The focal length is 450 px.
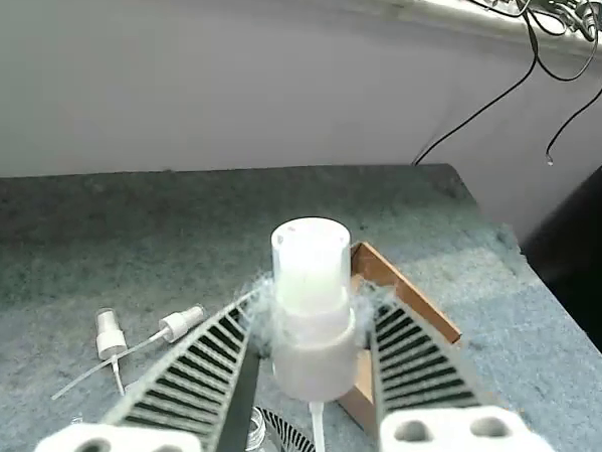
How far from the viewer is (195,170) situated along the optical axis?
1.848 ft

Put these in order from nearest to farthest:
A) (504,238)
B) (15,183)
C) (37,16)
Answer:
(37,16) < (15,183) < (504,238)

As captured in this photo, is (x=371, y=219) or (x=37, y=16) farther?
(x=371, y=219)

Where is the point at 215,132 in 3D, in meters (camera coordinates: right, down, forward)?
(-0.099, -0.109, 0.529)

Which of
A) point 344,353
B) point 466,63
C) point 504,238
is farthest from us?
point 504,238

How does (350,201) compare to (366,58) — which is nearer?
(366,58)

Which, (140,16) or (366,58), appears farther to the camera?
(366,58)

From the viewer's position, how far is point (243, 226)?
21.75 inches

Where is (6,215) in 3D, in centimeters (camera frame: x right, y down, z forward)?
(-29.2, -1.0, 45.1)

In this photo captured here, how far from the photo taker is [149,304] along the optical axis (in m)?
0.44

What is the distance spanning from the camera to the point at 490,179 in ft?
2.84

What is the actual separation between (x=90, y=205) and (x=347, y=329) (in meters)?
0.45

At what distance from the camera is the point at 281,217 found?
23.03 inches

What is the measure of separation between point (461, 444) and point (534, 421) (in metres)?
0.53

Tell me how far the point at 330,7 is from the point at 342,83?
0.10 m

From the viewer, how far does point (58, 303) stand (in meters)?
0.41

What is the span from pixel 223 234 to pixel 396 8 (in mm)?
306

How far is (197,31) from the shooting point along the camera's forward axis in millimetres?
425

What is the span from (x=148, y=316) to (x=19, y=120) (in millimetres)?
219

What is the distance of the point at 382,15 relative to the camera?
476 mm

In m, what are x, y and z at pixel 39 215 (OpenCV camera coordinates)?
(-0.266, -0.010, 0.463)

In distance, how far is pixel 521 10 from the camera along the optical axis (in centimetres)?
57.0

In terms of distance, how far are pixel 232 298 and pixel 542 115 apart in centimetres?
59.7
